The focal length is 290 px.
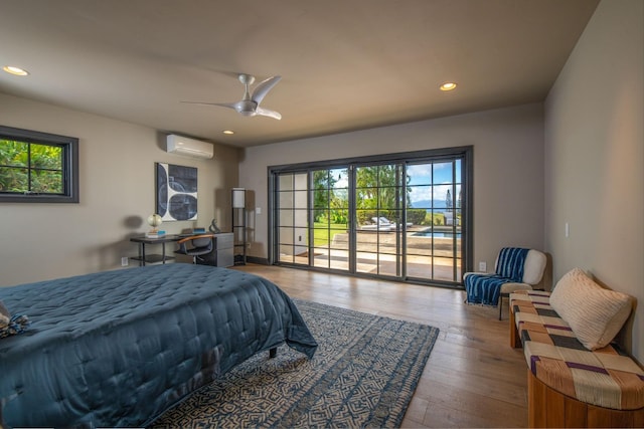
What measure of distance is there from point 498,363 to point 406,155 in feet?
10.2

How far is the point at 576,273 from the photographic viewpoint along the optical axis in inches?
79.3

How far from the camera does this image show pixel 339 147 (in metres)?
5.16

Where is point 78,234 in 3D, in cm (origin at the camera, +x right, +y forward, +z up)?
(-335, 395, -28)

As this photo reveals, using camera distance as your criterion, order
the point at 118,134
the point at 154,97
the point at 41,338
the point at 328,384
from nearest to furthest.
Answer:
the point at 41,338 → the point at 328,384 → the point at 154,97 → the point at 118,134

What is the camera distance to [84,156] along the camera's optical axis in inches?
157

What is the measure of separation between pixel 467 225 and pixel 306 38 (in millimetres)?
3255

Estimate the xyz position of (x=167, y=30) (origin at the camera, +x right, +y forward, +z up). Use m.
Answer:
(-1.16, 2.16, 1.39)

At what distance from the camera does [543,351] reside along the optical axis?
1.51 metres

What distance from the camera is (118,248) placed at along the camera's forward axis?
4.38m

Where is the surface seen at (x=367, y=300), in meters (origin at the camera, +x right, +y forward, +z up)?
(0.59, 3.70, -1.12)

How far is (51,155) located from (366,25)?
4297 millimetres

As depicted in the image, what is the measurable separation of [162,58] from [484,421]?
3.58 metres

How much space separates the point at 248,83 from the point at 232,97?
568 mm

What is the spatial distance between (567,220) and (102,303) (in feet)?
12.3

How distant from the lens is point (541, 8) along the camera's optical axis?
1.92m

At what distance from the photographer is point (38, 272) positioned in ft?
11.8

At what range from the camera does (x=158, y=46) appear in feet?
7.77

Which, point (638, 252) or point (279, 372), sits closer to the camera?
point (638, 252)

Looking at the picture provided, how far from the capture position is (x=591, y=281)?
183 cm

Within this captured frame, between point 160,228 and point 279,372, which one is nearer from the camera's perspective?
point 279,372

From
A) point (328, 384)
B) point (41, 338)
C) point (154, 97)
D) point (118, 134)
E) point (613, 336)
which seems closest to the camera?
point (41, 338)

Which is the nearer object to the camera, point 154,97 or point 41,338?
point 41,338
